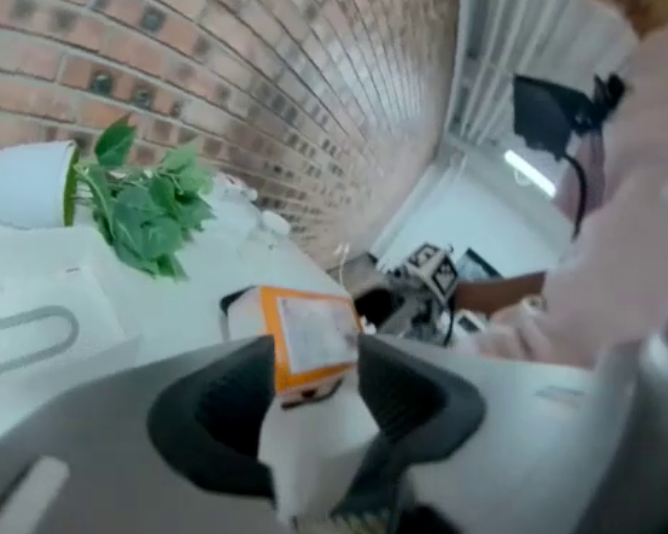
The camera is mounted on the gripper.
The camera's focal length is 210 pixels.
Measured from the camera, the spot at pixel (228,297) sits behind the spot at pixel (383,394) by 16.0 centimeters.
Along the camera's viewing axis, the spot at pixel (340,166) is 98.1 centimeters out.
The image puts the spot at pixel (230,348) at a depth of 7.9 centimeters.
The camera is separated from the spot at pixel (368,195) by 166.5 centimeters.
The depth of the spot at pixel (250,124) is 43.5 centimeters.
